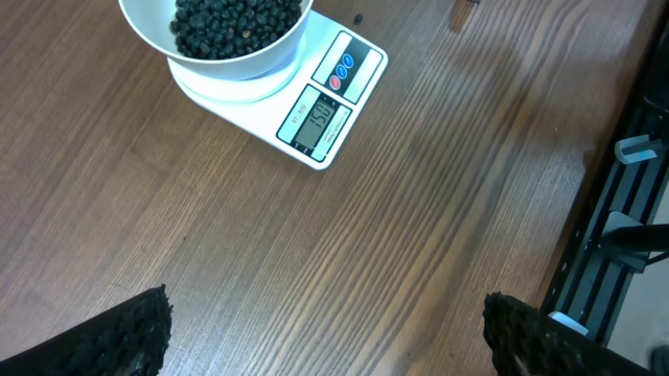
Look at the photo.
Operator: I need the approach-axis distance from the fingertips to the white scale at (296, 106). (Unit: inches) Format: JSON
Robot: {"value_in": 11.0}
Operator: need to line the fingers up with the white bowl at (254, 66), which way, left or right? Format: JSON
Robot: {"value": "left"}
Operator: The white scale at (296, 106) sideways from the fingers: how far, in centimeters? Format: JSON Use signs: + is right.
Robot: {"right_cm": -4.1}
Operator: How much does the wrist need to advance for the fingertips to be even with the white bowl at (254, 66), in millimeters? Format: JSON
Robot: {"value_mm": 234}
